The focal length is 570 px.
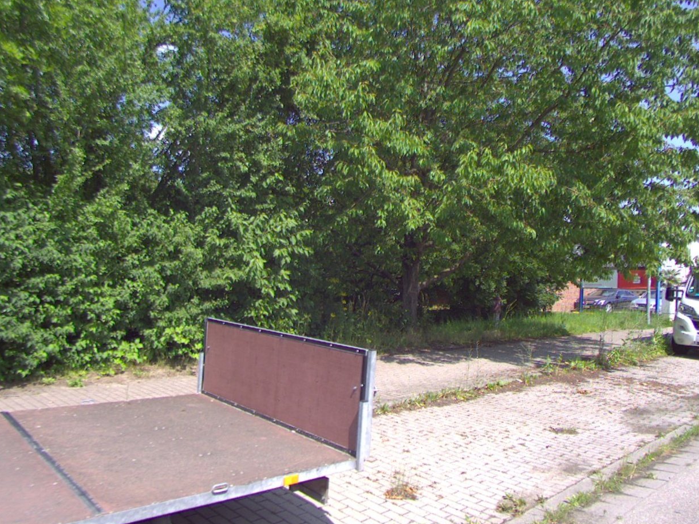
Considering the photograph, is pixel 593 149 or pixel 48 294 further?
pixel 593 149

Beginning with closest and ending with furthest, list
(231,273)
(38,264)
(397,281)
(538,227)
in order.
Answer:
(38,264) → (231,273) → (538,227) → (397,281)

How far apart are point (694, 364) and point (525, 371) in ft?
17.3

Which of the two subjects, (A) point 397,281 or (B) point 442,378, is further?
(A) point 397,281

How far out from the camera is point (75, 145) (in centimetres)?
773

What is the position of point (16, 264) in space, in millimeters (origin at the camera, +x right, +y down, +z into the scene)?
(-3777, 16, 6158)

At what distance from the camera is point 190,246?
25.1 ft

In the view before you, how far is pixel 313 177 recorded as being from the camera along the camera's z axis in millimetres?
10816

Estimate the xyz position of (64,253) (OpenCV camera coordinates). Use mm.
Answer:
(-3568, -112, 6842)

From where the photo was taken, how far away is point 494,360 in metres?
10.4

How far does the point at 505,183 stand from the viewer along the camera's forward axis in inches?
362

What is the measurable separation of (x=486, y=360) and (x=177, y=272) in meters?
5.80

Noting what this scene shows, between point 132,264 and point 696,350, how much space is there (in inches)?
539

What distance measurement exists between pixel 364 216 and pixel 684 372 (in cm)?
653

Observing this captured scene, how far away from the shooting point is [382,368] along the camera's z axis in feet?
29.2

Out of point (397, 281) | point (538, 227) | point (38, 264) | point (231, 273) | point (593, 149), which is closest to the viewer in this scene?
point (38, 264)

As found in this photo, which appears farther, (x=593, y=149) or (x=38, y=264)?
(x=593, y=149)

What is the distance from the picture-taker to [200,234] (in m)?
8.51

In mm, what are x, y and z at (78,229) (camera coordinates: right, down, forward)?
(-3797, -449, 7692)

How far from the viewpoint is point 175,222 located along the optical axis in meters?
8.13

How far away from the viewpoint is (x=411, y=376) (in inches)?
332

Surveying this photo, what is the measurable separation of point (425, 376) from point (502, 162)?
125 inches

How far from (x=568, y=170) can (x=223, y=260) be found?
600 cm
